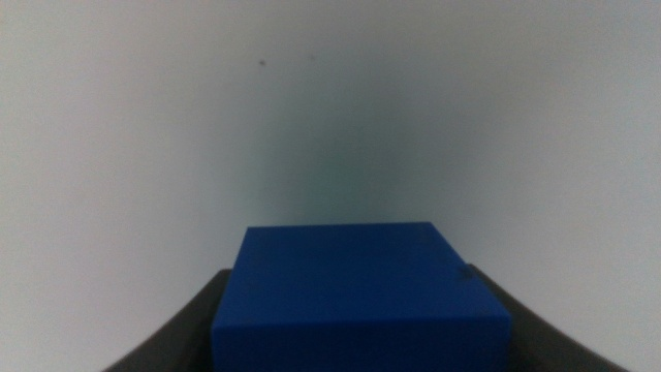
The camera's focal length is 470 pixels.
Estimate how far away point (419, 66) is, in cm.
15.2
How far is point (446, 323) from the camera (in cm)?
9.2
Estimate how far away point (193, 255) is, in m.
0.160
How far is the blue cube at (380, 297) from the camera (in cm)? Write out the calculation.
Actual size ~ 5.7 cm
Edges: (222, 297), (495, 297)
Size in pixels = 495 - 222 = 273 px
Depth = focal length * actual size / size in pixels = 470 * 5.7 / 273 = 9.8 cm
